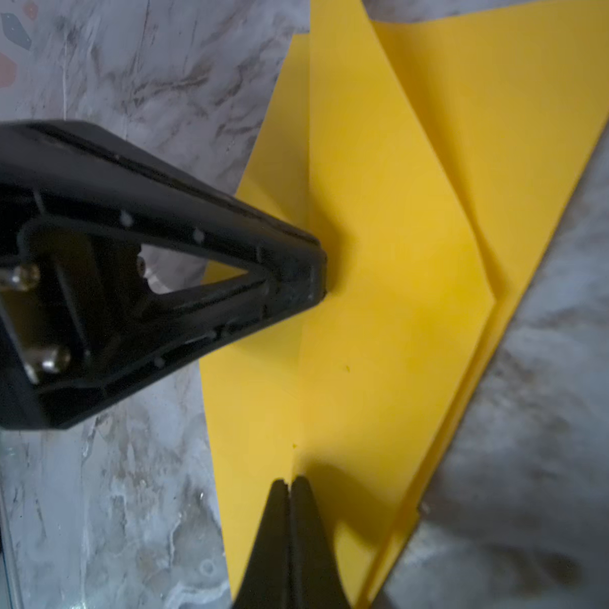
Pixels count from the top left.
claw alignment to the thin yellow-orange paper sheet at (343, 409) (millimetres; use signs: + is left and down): (-15, -24)
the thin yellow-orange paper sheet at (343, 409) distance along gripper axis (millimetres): 6
